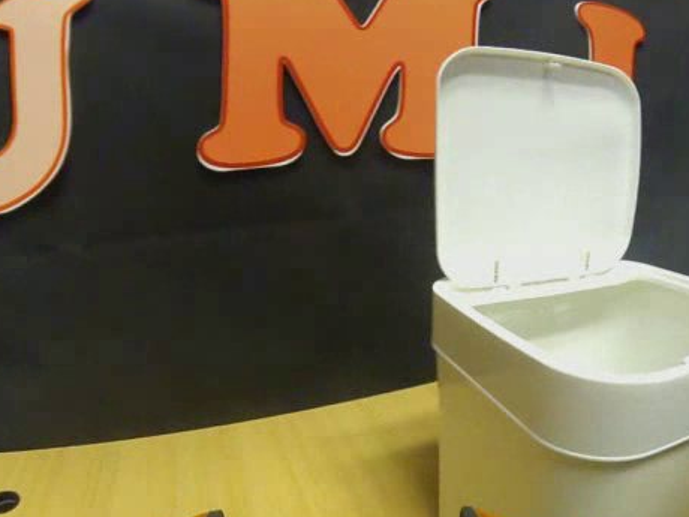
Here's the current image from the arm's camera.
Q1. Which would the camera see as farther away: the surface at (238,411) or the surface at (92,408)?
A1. surface at (238,411)

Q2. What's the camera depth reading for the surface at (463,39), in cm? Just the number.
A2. 52.8

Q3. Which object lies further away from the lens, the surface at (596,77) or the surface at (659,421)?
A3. surface at (596,77)

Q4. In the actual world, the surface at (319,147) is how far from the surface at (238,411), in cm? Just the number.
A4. 40.4

